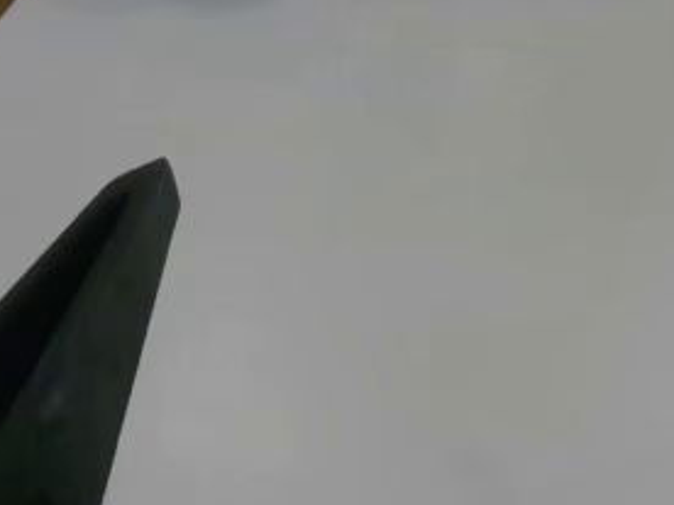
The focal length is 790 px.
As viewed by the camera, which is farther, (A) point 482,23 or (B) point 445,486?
(A) point 482,23

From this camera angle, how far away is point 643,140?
34.5cm

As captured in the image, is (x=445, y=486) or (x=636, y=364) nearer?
(x=445, y=486)

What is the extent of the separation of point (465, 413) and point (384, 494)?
0.037 metres

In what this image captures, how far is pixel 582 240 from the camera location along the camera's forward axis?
0.304 metres

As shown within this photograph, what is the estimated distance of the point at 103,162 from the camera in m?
0.365

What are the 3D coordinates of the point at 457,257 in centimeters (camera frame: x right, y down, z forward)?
(4.8, 0.2, 30.4)

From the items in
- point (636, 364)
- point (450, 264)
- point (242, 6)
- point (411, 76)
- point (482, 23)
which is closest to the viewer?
point (636, 364)

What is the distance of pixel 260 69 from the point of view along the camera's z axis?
0.411 meters

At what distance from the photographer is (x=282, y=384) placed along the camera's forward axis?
271 millimetres

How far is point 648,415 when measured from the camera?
247mm

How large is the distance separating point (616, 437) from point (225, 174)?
198mm

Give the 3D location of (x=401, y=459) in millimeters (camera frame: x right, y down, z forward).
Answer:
(21, 64, 246)

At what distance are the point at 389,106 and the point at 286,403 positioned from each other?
0.171 metres

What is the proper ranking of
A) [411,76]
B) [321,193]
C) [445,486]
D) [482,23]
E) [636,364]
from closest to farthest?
[445,486] → [636,364] → [321,193] → [411,76] → [482,23]

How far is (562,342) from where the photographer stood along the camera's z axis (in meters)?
0.271

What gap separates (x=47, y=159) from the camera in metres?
0.370

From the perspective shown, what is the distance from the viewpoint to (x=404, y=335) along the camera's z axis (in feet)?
0.920

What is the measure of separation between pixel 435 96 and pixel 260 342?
0.163m

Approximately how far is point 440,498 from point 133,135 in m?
0.230

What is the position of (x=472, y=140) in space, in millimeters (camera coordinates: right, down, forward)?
(63, -51, 355)

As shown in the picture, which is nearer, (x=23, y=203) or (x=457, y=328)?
(x=457, y=328)

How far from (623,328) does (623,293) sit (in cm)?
1.6
